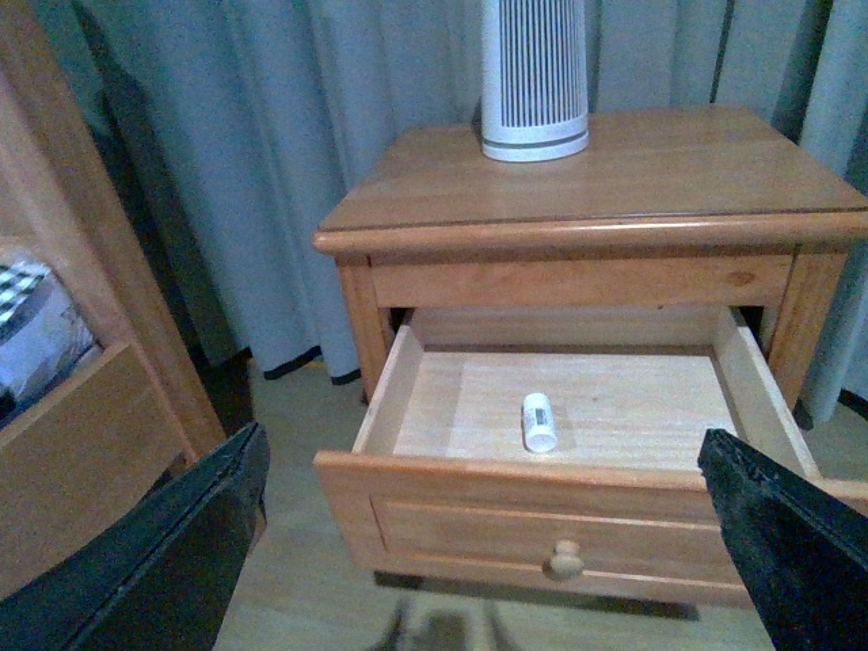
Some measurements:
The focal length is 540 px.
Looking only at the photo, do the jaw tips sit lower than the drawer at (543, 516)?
no

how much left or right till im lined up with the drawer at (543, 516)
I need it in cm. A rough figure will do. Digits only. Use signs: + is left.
-7

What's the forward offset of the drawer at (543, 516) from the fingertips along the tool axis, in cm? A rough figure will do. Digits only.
19

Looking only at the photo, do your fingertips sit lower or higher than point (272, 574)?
higher

